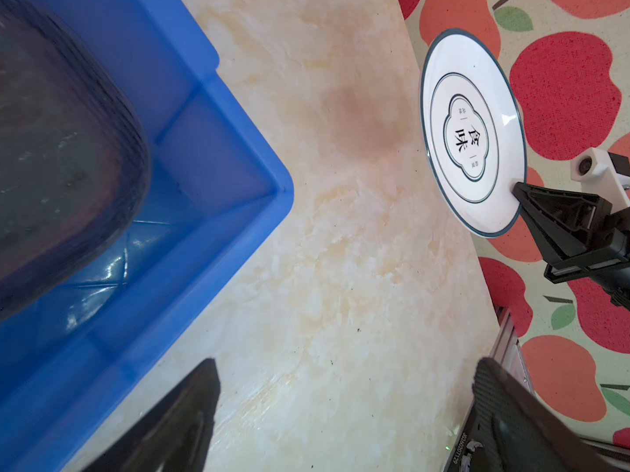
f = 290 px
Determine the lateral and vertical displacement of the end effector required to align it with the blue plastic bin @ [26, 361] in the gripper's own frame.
left: 16.6 centimetres / down: 4.9 centimetres
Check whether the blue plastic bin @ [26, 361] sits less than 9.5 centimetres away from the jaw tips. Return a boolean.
false
